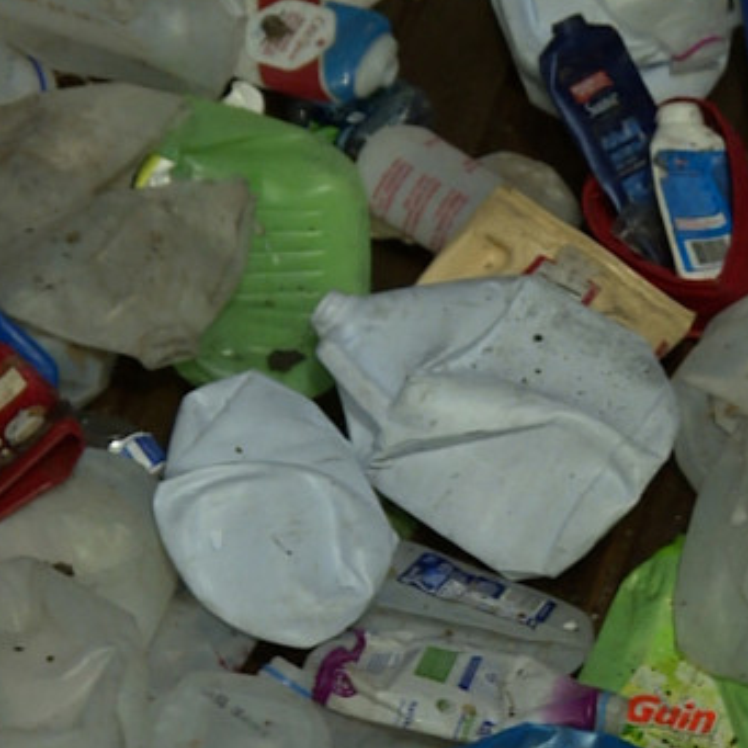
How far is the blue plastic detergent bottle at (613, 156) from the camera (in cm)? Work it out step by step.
Edges: (554, 24), (672, 265)
True size ≈ 29.8 cm
Size in the image = sqrt((672 - 554)^2 + (265 - 24)^2) = 268 px
Focal length ≈ 2020 px
Distance = focal length * true size / size in the image = 2020 * 29.8 / 268 = 224.6 cm
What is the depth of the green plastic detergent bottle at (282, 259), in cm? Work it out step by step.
Edges: (207, 100), (207, 383)
True size ≈ 31.0 cm
Size in the image = 383 - 100 = 283 px
Distance = focal length * true size / size in the image = 2020 * 31.0 / 283 = 221.3 cm
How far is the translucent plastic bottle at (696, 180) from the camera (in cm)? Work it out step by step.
Edges: (680, 100), (705, 280)
True size ≈ 19.8 cm
Size in the image = sqrt((705 - 680)^2 + (280 - 100)^2) = 182 px
Distance = focal length * true size / size in the image = 2020 * 19.8 / 182 = 219.8 cm
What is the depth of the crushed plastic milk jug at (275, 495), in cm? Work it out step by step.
Edges: (203, 386), (332, 638)
True size ≈ 28.9 cm
Size in the image = sqrt((332 - 203)^2 + (638 - 386)^2) = 283 px
Distance = focal length * true size / size in the image = 2020 * 28.9 / 283 = 206.3 cm
